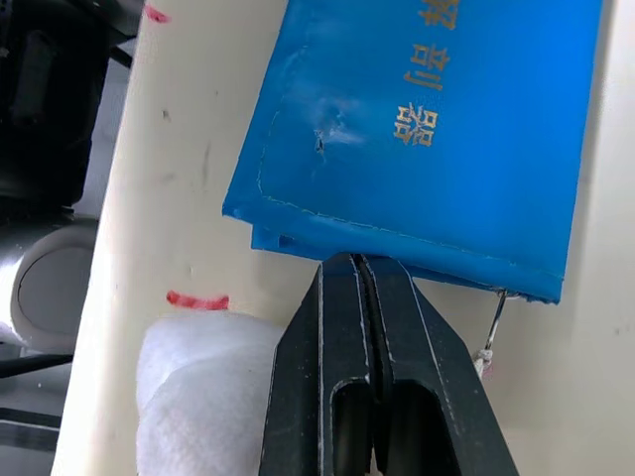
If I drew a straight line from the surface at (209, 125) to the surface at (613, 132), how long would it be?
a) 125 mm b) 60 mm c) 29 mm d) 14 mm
a
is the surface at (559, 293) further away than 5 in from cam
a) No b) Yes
a
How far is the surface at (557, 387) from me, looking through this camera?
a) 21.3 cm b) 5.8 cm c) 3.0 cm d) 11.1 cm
d
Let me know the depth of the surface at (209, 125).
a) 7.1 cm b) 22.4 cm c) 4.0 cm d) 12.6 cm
d
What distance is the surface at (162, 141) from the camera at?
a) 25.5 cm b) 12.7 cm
b
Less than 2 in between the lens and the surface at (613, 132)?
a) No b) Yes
a
